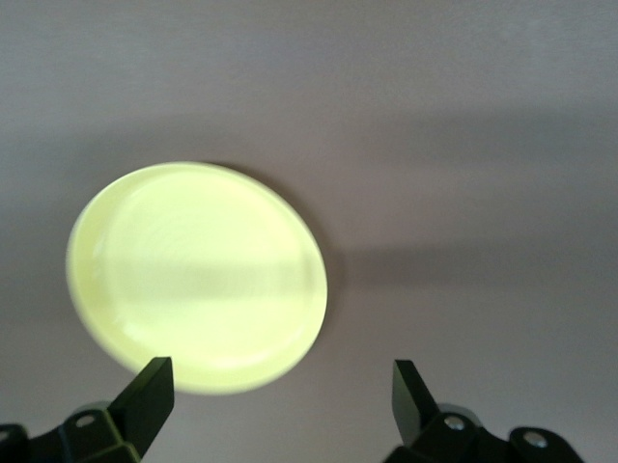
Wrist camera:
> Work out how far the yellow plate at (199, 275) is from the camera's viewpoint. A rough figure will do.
28 cm
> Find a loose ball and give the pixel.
loose ball not visible
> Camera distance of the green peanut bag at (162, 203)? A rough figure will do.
not visible
